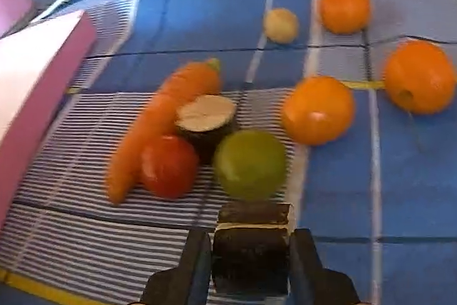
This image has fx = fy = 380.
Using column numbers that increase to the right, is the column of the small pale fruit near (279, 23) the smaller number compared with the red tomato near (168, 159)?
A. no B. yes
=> A
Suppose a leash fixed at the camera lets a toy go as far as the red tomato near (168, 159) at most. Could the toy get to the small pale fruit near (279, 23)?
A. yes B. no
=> B
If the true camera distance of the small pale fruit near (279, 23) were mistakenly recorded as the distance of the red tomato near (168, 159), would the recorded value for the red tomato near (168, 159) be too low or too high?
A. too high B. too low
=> A
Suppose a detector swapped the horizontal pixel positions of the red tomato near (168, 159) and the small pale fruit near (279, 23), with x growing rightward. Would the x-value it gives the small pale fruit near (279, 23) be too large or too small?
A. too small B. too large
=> A
